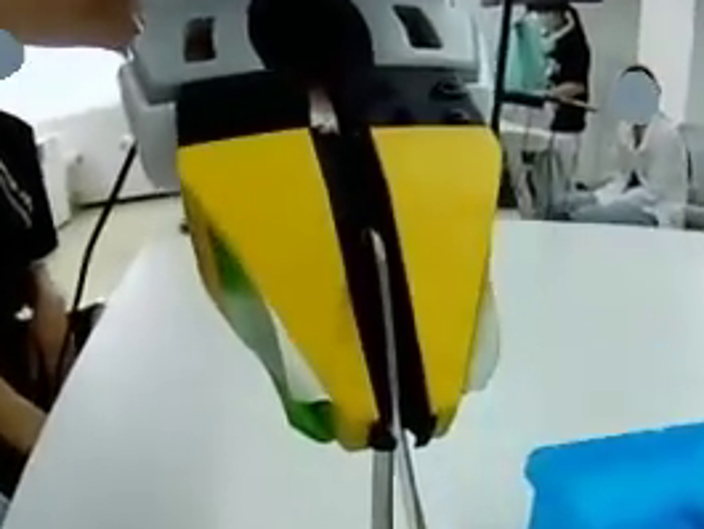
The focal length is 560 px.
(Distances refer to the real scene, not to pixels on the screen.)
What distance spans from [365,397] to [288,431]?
9.80 inches

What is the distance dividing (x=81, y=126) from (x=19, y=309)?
367.6 cm

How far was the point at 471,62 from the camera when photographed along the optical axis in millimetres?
113

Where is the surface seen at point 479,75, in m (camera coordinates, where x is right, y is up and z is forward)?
(0.025, 0.041, 0.113)

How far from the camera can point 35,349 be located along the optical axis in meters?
0.847

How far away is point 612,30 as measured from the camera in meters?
3.900

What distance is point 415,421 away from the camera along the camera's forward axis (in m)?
0.076

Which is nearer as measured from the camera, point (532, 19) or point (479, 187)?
point (479, 187)

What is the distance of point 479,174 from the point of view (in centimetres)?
9.4

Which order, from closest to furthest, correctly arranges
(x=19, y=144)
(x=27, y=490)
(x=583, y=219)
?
(x=27, y=490) < (x=19, y=144) < (x=583, y=219)

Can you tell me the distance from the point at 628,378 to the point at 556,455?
0.643 feet

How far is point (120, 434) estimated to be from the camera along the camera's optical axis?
30.6cm

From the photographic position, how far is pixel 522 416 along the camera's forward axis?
0.319m

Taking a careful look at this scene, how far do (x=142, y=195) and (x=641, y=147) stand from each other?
11.517 feet

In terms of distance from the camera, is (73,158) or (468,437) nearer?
(468,437)

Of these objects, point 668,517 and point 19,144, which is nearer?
point 668,517

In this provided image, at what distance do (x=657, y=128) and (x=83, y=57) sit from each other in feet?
12.763

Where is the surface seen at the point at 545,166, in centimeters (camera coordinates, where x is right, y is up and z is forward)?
(79.0, 44.0, 224.8)

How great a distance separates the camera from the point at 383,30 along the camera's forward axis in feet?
0.388

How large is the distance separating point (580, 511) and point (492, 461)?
0.232ft

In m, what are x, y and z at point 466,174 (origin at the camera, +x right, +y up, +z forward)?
(0.019, 0.016, 0.094)

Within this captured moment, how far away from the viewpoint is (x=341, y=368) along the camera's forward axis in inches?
3.03

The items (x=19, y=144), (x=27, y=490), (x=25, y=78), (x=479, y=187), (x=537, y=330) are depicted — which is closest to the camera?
(x=479, y=187)
